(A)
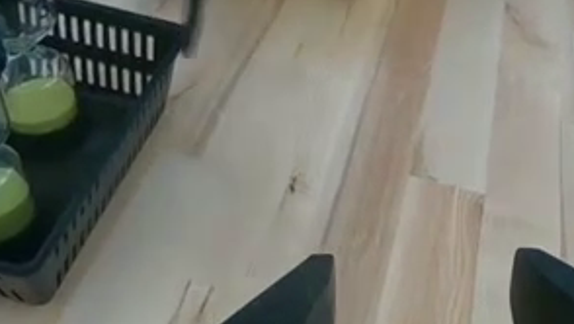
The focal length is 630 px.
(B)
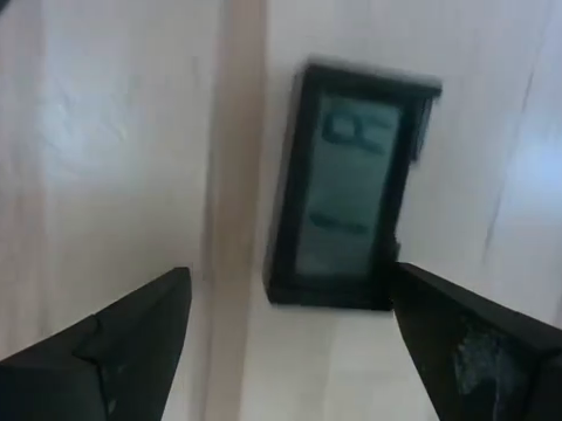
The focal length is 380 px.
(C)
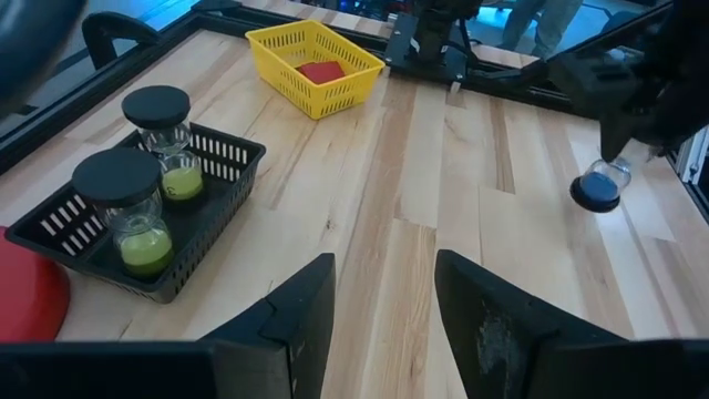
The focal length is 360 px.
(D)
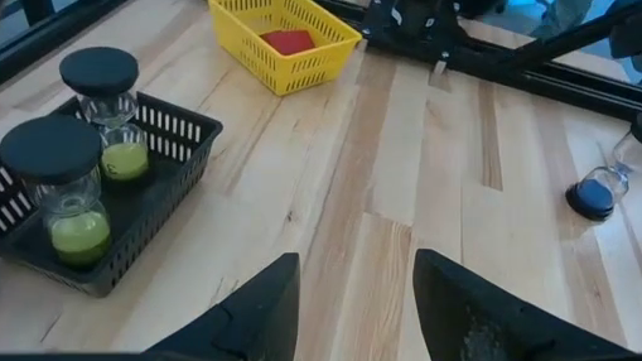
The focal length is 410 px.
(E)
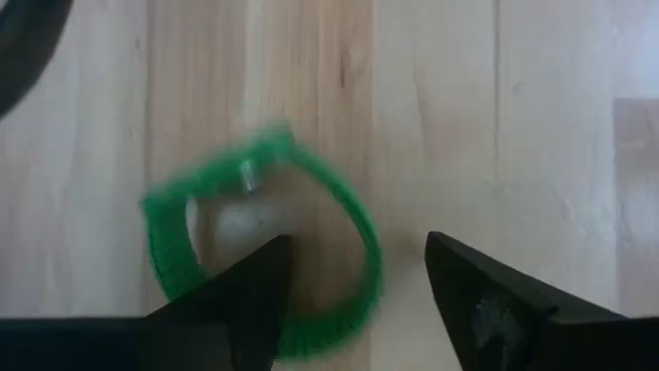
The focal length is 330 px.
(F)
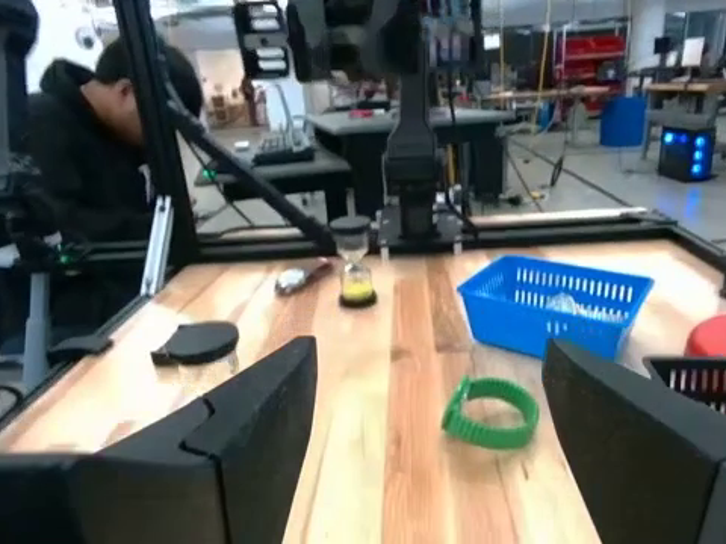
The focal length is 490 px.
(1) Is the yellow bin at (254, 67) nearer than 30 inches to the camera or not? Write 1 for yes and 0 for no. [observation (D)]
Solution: 1
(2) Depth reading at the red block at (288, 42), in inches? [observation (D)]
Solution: about 18.7 inches
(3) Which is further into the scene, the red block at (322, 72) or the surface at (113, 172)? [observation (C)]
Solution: the red block at (322, 72)
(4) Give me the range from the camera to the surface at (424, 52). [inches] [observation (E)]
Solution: about 4.5 inches
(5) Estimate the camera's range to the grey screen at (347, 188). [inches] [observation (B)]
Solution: about 3.8 inches
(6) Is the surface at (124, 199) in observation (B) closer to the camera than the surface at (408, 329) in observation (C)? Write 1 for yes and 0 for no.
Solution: 1
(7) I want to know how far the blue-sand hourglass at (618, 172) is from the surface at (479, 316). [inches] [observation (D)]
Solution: about 15.4 inches
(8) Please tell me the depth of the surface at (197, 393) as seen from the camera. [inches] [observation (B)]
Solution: about 4.6 inches
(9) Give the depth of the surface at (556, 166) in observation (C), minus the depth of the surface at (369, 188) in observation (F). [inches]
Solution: -31.1 inches
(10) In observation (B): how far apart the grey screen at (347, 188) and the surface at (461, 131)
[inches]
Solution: about 1.7 inches
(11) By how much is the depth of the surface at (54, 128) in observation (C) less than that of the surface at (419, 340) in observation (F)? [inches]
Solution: 4.8 inches
